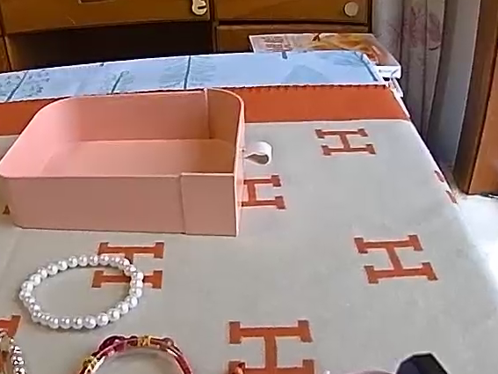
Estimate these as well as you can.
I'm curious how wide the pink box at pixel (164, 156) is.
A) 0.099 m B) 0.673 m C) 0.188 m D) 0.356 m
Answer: C) 0.188 m
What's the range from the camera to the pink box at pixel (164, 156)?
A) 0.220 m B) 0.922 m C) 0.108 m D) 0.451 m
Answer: D) 0.451 m
